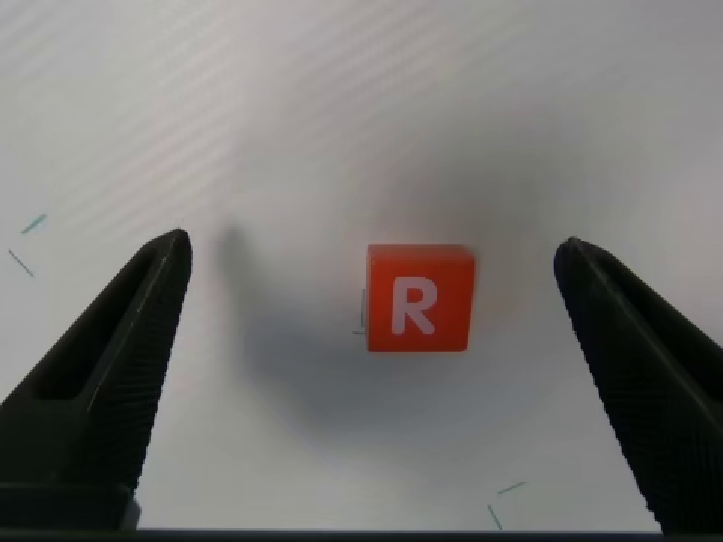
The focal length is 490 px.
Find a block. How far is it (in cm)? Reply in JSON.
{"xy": [419, 307], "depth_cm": 13.8}
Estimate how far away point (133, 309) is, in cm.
9.6
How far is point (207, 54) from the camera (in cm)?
13.2
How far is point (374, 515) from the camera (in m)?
0.180
